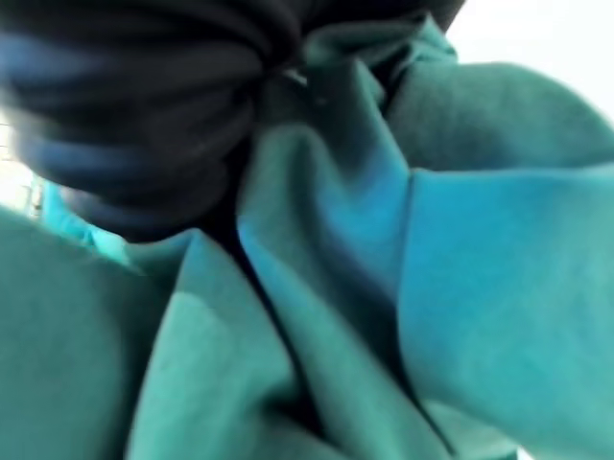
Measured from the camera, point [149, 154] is 5.7 centimeters away.
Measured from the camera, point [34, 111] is 5.2 centimeters away.
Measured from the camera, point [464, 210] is 5.7 centimeters away.
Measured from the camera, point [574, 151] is 6.1 centimeters away.
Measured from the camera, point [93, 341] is 5.5 centimeters away.
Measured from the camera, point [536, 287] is 5.4 centimeters away.
